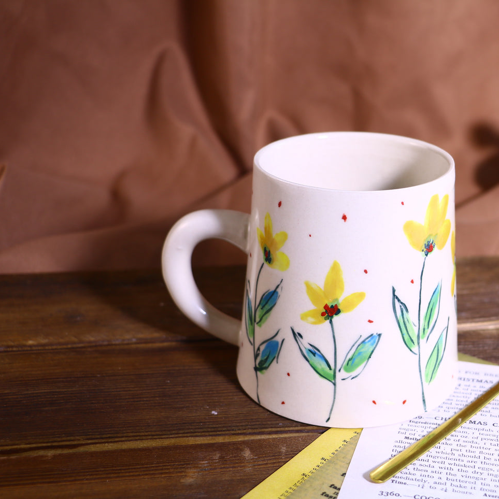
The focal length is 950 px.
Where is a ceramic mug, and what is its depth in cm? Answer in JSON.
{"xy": [337, 278], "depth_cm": 33.1}
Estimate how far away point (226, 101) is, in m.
0.590
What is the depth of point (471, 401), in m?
0.366
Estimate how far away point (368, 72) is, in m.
0.613
